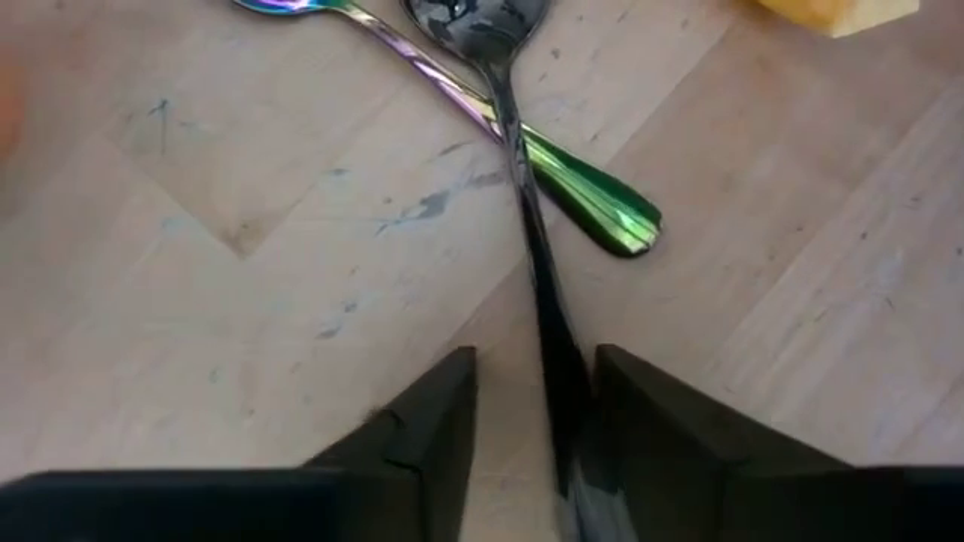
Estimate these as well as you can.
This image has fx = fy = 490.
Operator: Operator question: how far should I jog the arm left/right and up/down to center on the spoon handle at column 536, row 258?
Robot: 0.1 cm to the right, 2.3 cm up
